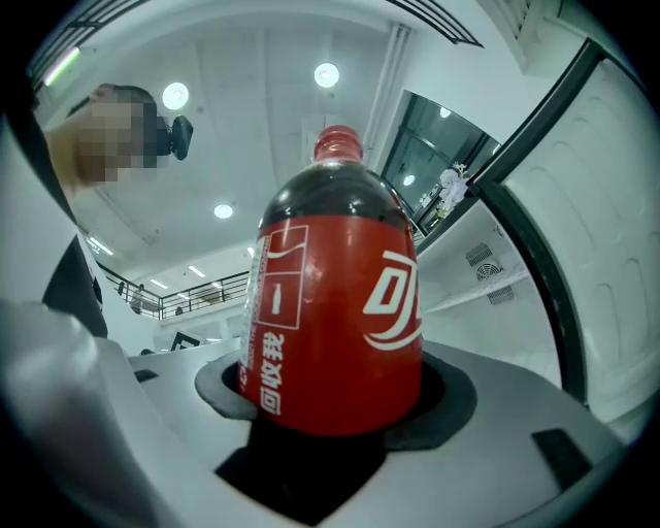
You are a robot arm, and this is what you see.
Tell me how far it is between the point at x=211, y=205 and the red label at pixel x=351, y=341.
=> The actual distance between the point at x=211, y=205 and the red label at pixel x=351, y=341 is close to 5.97 m.
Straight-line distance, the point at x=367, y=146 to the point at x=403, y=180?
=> The point at x=367, y=146 and the point at x=403, y=180 are 1.35 m apart.
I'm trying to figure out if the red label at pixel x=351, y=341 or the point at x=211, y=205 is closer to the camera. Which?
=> Checking the red label at pixel x=351, y=341 against the point at x=211, y=205, the one with less depth is the red label at pixel x=351, y=341.
